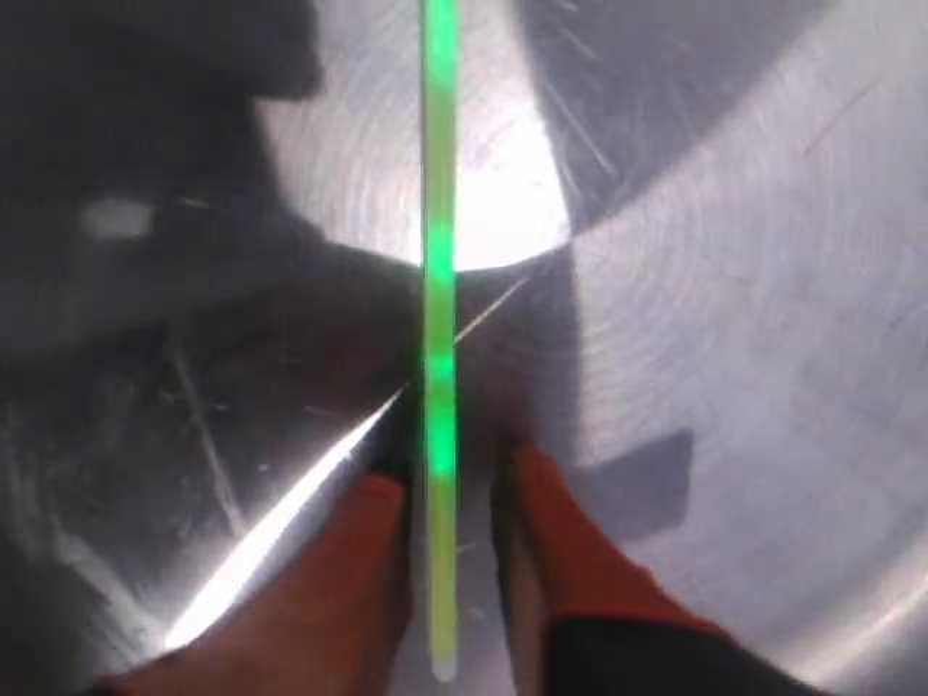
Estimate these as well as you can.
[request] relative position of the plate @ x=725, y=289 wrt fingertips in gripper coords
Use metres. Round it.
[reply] right: 0.04, up: 0.03, forward: 0.01
